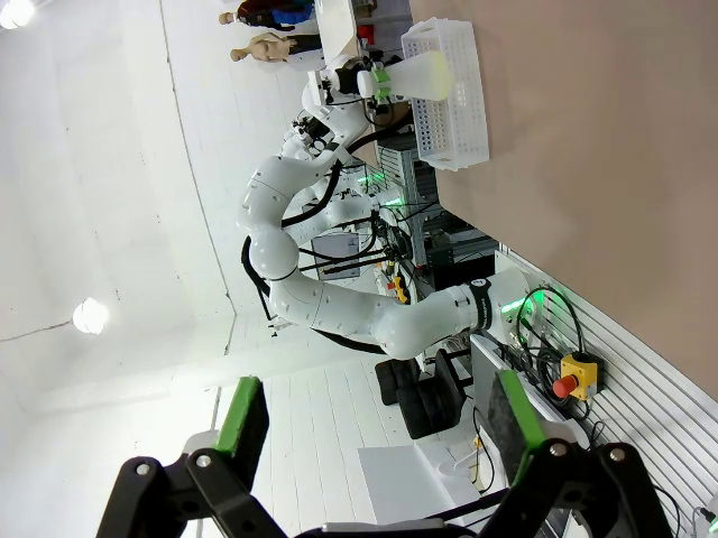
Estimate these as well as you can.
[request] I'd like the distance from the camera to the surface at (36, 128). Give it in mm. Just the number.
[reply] 3438
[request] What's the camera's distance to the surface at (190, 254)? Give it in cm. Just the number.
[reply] 452.1
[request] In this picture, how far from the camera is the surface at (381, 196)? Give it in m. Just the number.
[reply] 2.023
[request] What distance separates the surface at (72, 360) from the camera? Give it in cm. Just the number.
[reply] 424.3
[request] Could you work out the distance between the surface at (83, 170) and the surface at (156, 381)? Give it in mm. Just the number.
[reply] 2552
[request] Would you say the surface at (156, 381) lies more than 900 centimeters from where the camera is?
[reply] no
